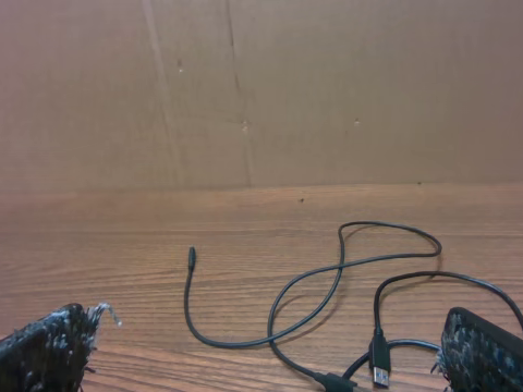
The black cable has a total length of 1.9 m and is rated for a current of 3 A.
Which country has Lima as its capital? Peru
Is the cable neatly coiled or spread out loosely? It is spread out loosely, crossing over itself.
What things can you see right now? I can see a black cable with connectors, a wood-grain surface, a tan panel and my two gripper tips.
What's the move from fingertips to the USB plug at [378, 365], per gripper axis? Reply in plain English. The gripper-frame move from the fingertips to the USB plug at [378, 365] is 8.4 cm to the right, 17.0 cm down and 12.8 cm forward.
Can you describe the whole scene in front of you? A black cable with connectors lies in loose curves on a brown wood-grain surface, with a plain tan panel standing behind it. The worn, dark tips of my gripper show at the lower left and lower right.
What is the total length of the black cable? 1.9 m
